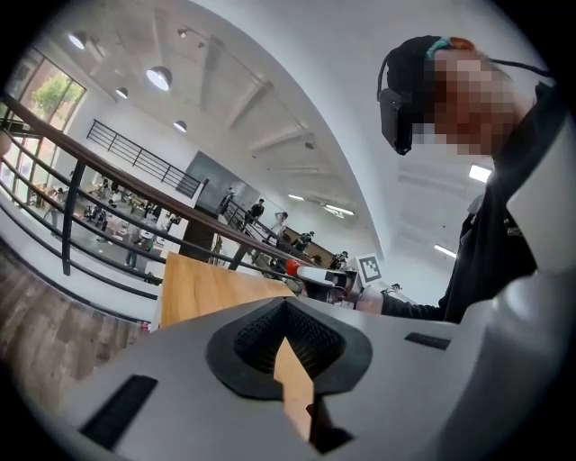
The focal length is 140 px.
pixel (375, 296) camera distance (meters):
0.268
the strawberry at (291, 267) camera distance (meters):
0.295
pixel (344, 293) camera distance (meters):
0.276
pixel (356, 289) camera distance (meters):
0.255
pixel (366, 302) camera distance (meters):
0.267
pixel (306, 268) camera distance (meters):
0.275
